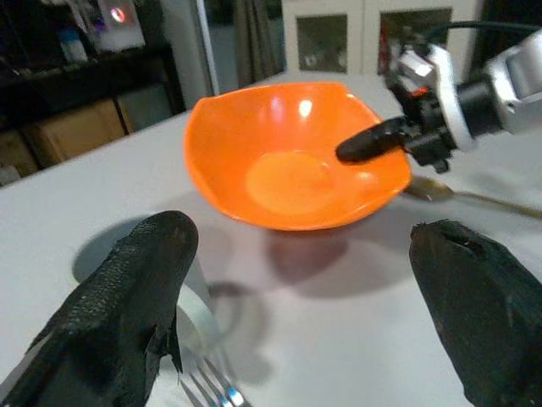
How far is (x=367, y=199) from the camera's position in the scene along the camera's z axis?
0.287 m

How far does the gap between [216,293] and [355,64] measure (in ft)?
3.768

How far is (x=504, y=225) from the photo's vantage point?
324 mm

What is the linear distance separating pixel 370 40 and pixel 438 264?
125.4 cm

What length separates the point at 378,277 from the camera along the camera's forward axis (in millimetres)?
289

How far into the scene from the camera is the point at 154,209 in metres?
0.419

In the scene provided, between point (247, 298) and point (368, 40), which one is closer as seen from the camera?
point (247, 298)

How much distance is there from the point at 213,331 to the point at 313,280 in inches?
4.46

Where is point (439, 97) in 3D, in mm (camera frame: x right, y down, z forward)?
(125, -82, 261)

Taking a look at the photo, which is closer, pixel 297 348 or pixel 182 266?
pixel 182 266

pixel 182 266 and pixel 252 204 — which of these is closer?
pixel 182 266

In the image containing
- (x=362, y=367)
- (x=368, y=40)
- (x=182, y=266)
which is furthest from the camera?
(x=368, y=40)

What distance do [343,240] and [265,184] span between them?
0.305 feet

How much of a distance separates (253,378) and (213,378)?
0.089ft

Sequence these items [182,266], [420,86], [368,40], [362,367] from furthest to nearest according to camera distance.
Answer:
[368,40] → [420,86] → [362,367] → [182,266]

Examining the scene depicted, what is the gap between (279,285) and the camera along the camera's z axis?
0.965 feet

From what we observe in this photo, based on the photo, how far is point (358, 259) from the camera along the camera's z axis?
1.015 ft

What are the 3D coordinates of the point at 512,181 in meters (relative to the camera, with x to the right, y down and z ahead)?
(0.266, -0.026, 0.384)

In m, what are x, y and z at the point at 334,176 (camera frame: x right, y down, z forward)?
(0.059, -0.028, 0.343)

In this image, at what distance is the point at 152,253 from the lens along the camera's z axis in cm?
7.2

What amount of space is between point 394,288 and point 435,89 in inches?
6.35

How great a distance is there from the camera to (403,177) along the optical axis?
10.66 inches

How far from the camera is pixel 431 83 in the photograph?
279 millimetres
